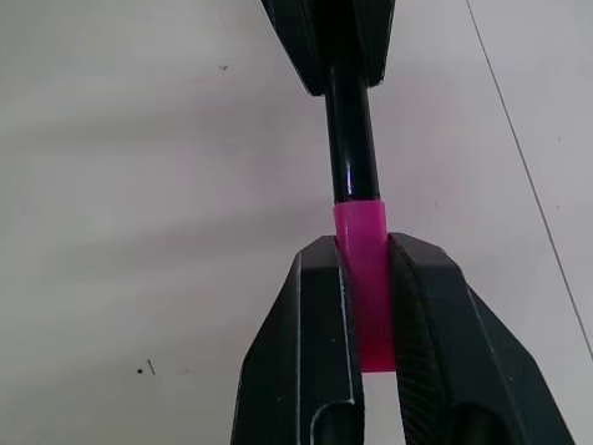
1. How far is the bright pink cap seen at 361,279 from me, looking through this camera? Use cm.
about 9.2 cm
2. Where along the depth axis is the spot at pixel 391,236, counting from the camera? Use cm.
about 9.5 cm
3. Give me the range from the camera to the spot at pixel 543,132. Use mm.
about 260 mm
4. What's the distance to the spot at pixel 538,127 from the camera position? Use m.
about 0.260 m
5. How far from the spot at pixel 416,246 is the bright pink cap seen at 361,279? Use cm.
about 1.2 cm
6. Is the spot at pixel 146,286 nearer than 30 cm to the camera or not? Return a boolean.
true
